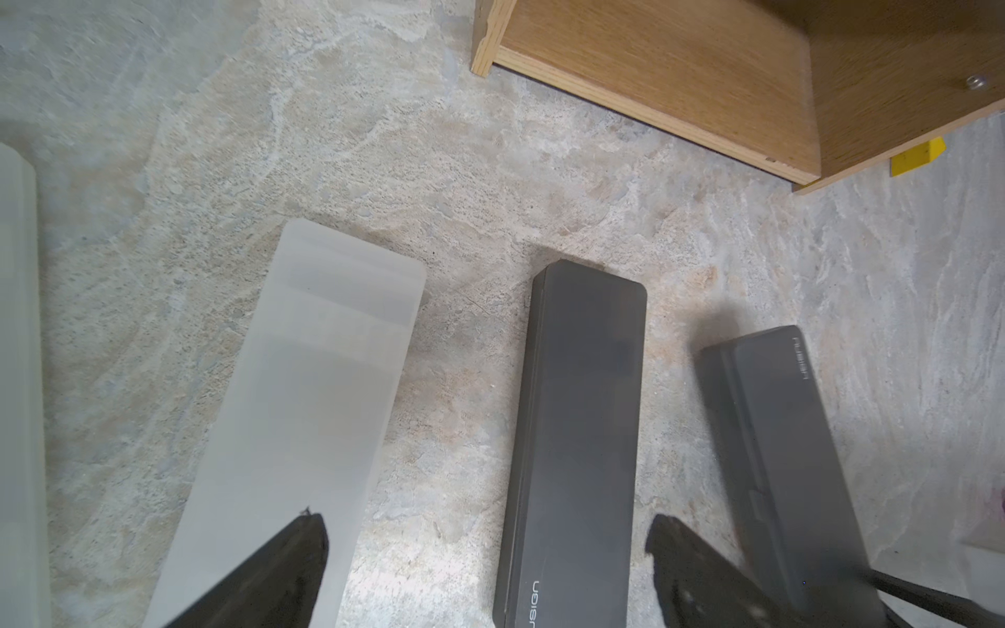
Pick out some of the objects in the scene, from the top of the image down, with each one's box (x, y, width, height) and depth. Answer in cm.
- wooden box: [472, 0, 533, 192], 30.1 cm
- translucent white plastic box: [143, 219, 283, 409], 15.0 cm

